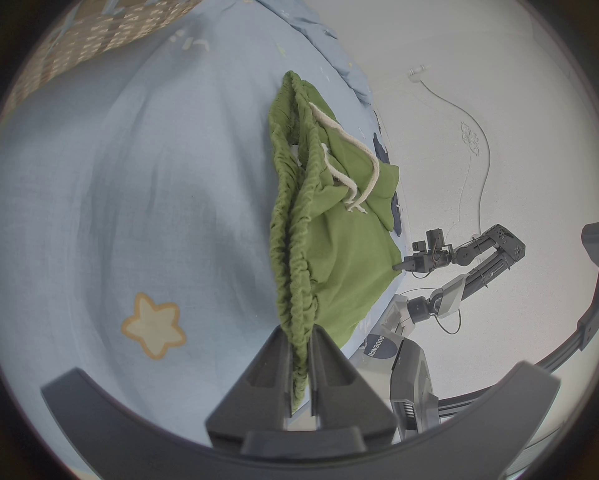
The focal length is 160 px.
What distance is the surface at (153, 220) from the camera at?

7.3 cm

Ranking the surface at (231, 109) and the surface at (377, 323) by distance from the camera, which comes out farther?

The surface at (377, 323)

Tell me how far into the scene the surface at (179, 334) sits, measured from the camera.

7.4 cm

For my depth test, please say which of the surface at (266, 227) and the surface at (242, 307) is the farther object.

The surface at (266, 227)

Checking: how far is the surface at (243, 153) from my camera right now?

12.5 cm

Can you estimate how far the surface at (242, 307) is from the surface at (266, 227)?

6.7 cm

